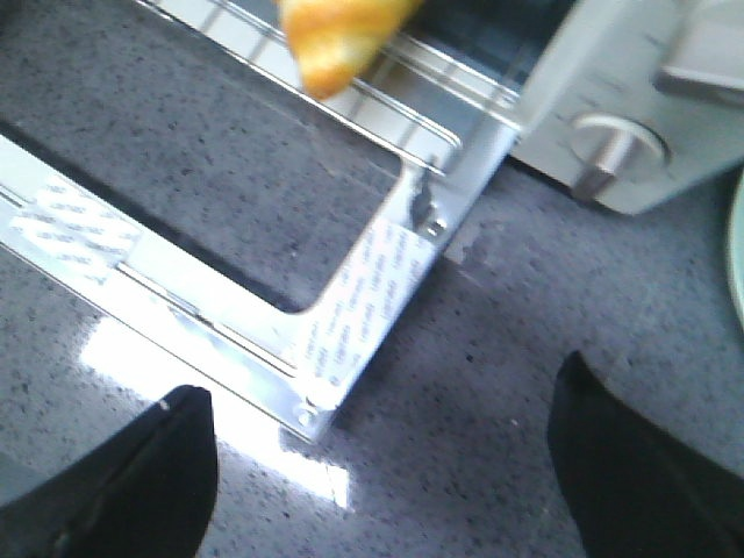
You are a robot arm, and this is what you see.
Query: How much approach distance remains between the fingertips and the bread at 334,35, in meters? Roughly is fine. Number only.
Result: 0.11
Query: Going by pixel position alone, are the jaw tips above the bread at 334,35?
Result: No.
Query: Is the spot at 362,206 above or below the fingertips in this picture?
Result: Above.
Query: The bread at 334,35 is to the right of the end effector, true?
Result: No.
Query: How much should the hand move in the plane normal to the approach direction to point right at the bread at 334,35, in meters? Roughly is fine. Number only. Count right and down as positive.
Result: [-0.02, -0.08]
